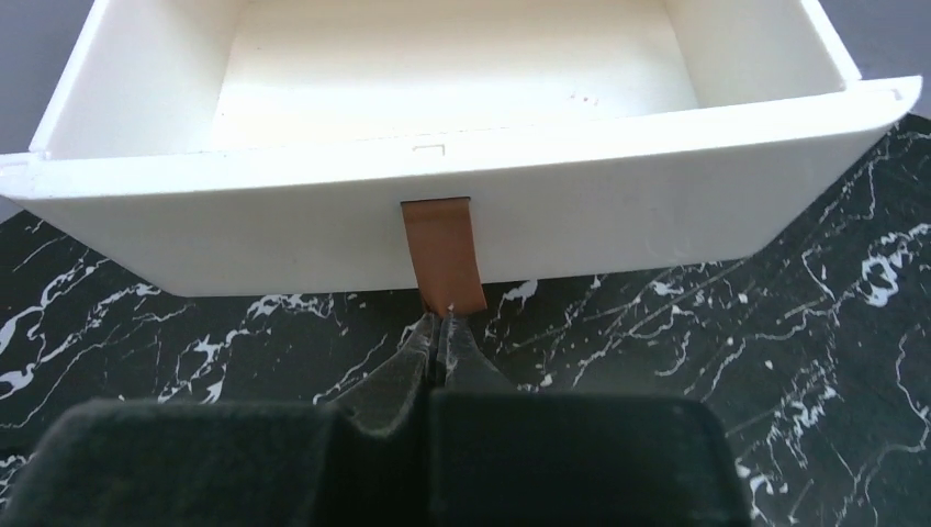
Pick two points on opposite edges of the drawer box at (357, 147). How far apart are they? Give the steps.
Real size: about 23.9 cm
Endpoints: (31, 147), (867, 147)
Size in pixels = 867 - 31 = 836 px
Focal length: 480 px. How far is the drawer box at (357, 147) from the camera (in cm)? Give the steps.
Distance = focal length * real size / size in pixels = 480 * 23.9 / 836 = 13.7 cm
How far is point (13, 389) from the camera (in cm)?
34.0
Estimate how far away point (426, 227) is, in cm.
14.1
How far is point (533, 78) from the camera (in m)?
0.24
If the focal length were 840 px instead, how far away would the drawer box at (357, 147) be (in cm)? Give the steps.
Distance = focal length * real size / size in pixels = 840 * 23.9 / 836 = 24.0 cm
